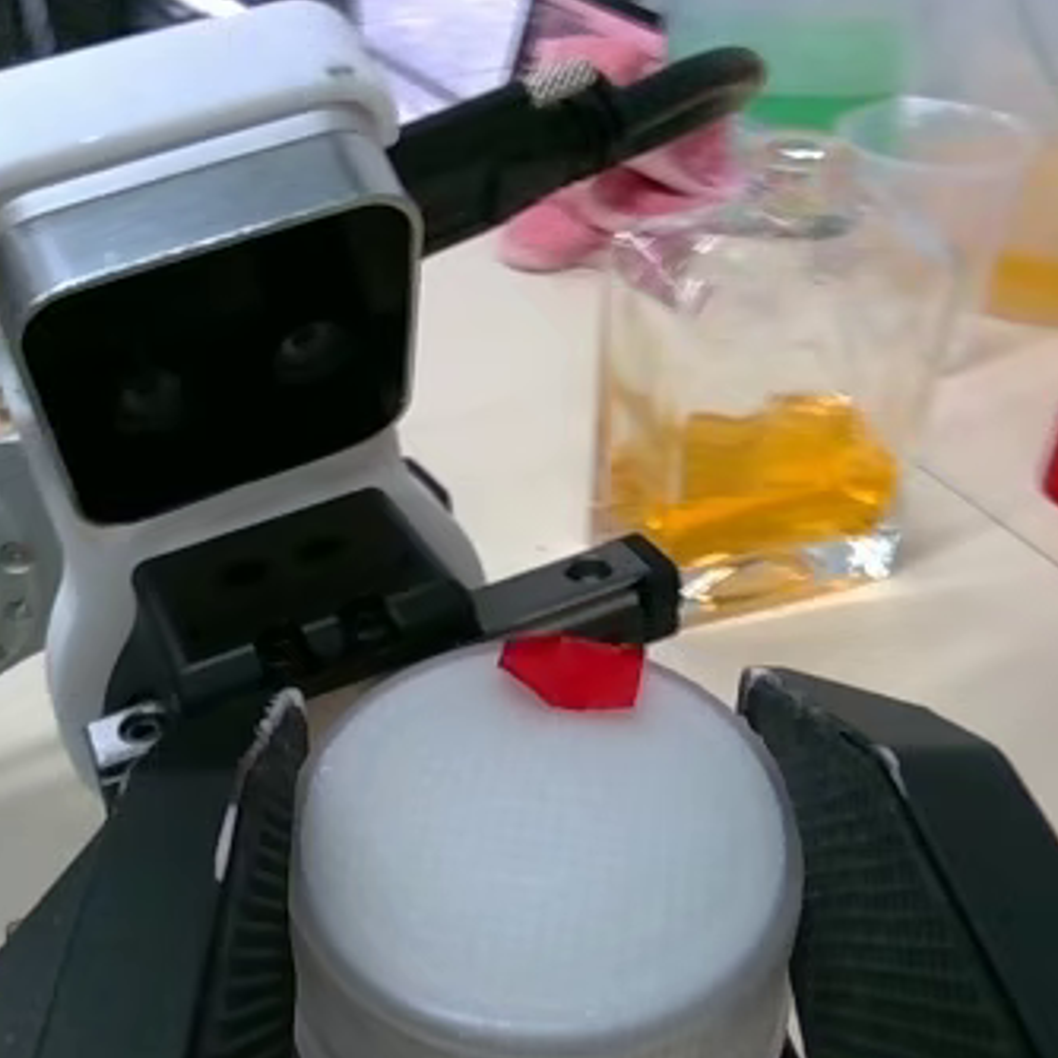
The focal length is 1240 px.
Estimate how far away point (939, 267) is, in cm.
35.3
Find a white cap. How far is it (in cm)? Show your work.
Location: (546, 913)
Edge pixels: (292, 916), (784, 965)
Span in the image = sqrt((784 - 292)**2 + (965 - 916)**2) = 494 px
Actual span ~ 3.3 cm
Distance = focal length * actual span / span in the image = 1240 * 3.3 / 494 = 8.3 cm
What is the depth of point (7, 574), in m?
0.224
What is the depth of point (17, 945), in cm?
6.7
